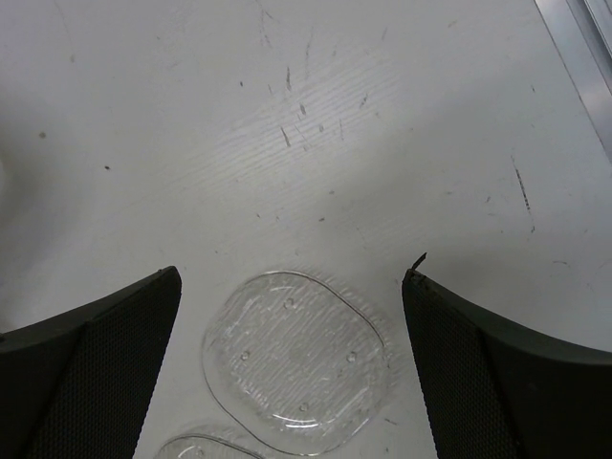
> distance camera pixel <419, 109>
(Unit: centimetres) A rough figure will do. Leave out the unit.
26
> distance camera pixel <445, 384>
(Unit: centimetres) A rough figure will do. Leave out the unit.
10
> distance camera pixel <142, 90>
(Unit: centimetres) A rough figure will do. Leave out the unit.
31
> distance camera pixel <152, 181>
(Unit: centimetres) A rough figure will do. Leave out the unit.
32
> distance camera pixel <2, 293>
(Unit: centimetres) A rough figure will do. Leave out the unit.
37
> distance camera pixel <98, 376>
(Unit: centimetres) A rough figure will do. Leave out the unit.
9
